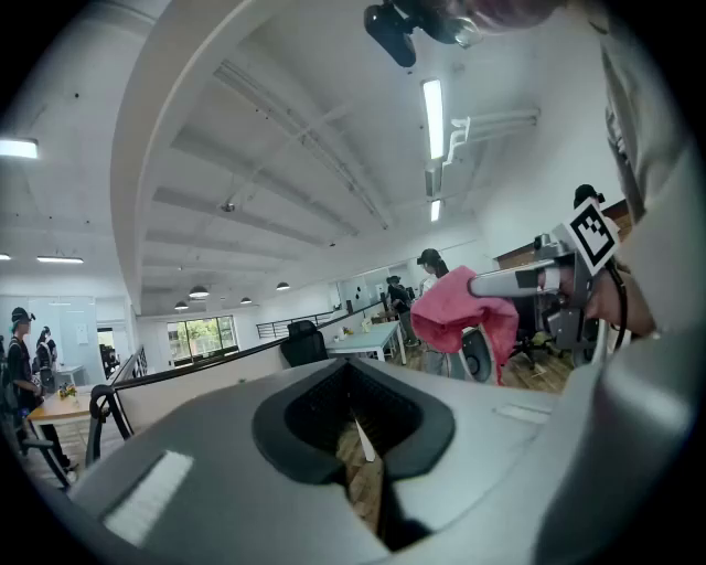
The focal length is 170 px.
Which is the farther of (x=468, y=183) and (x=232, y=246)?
(x=232, y=246)

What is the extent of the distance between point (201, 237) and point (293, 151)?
3.492 m

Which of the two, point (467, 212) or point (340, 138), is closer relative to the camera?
point (340, 138)

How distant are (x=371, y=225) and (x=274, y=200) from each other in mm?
3360

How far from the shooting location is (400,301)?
382.1 centimetres

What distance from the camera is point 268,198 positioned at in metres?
3.176

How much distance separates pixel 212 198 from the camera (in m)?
2.529

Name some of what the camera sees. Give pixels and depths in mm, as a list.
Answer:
- cloth [459, 313]: 168 mm

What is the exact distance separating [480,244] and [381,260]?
3443 mm

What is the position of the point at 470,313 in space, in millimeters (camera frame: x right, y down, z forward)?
(134, 38, 158)

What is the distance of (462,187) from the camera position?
3415mm

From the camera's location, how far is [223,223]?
3351 millimetres

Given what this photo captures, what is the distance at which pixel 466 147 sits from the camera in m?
2.142

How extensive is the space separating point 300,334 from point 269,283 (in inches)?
236.48

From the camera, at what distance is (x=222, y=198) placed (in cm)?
264.7

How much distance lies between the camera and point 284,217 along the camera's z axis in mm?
4163

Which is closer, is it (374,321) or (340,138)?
(340,138)

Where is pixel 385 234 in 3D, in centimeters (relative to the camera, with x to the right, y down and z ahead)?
(130.5, -164.0, 579.3)
